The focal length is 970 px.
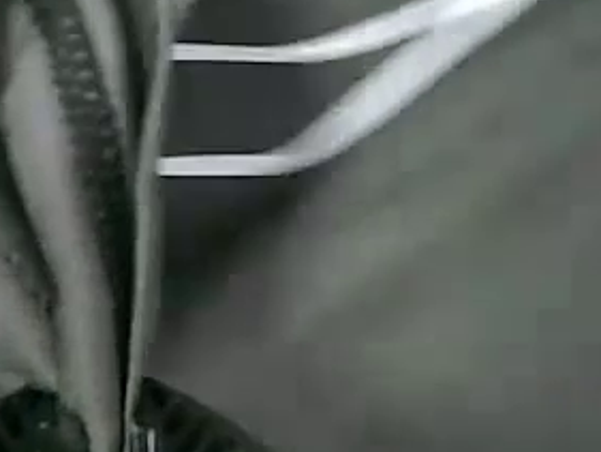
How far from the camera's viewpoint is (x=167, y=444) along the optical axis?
111 millimetres

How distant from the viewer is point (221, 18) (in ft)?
0.506

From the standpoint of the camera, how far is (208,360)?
16.5cm

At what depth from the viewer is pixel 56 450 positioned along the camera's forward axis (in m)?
0.114

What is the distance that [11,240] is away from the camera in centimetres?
13.3

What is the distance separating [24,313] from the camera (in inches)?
5.24

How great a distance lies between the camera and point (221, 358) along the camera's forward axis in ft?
0.541

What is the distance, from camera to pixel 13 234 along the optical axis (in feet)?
0.438
